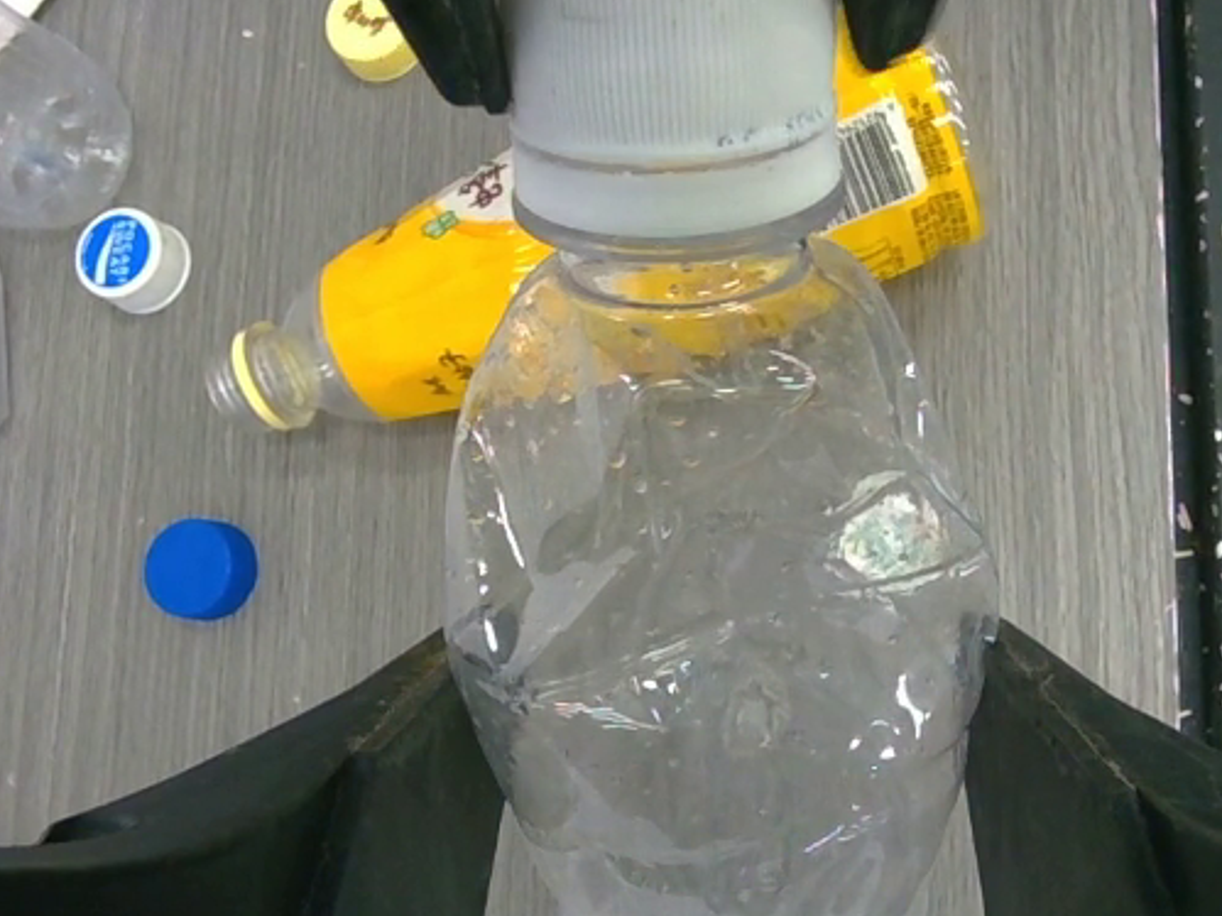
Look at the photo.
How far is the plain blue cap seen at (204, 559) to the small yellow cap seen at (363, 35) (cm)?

16.9 cm.

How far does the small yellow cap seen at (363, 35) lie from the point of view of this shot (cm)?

33.0 cm.

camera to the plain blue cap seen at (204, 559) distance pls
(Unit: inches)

12.2 in.

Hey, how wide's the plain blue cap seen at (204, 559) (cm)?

3.2 cm.

